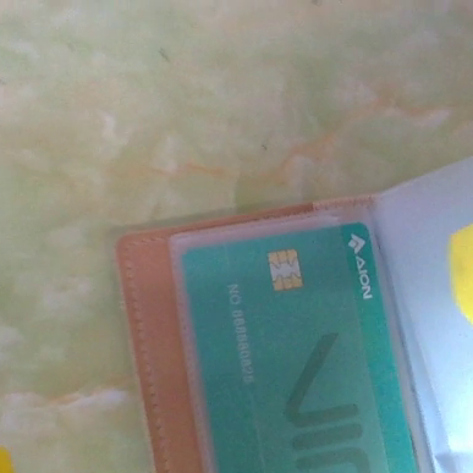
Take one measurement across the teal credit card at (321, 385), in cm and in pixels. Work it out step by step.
True span ~ 5.5 cm
Edge pixels: (200, 410), (396, 371)
Span in the image = sqrt((396 - 200)**2 + (410 - 371)**2) = 200 px
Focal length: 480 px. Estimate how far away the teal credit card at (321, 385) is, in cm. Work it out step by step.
Depth = focal length * true span / span in the image = 480 * 5.5 / 200 = 13.2 cm
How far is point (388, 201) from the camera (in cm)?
14.5
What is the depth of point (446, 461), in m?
0.133
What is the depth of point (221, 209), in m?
0.145
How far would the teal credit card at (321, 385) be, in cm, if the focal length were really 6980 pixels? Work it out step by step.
Depth = focal length * true span / span in the image = 6980 * 5.5 / 200 = 191.9 cm
